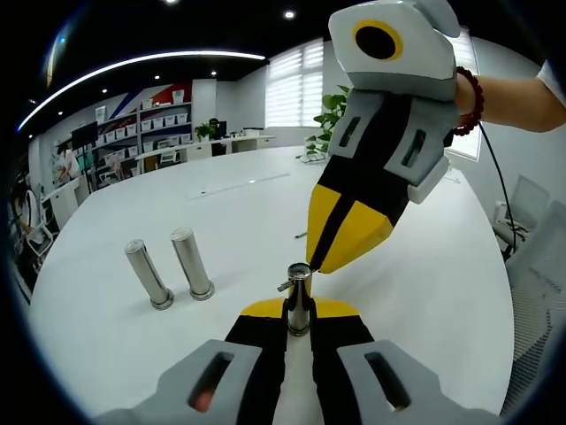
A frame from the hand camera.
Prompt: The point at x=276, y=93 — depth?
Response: 138.8 inches.

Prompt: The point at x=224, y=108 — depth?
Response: 181.5 inches.

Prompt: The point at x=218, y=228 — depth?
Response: 10.2 inches.

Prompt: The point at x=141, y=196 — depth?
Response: 15.6 inches.

